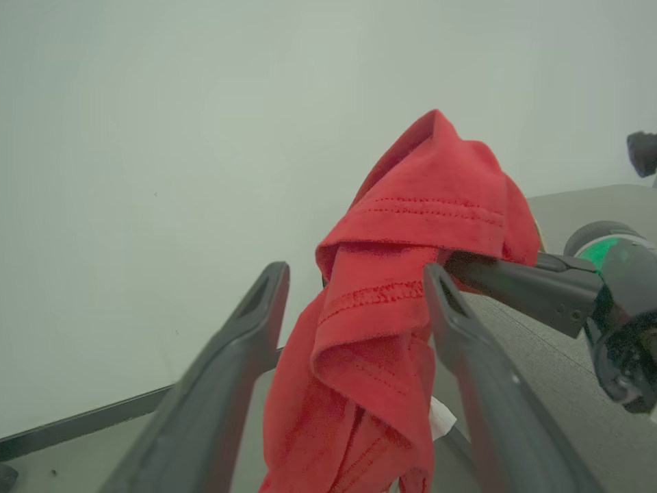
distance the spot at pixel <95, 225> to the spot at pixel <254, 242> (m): 0.239
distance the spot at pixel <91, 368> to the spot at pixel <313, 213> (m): 0.472
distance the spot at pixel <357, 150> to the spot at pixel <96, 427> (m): 0.712
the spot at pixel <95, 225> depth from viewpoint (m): 0.497
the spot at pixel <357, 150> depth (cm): 64.2
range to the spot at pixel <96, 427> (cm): 61.1
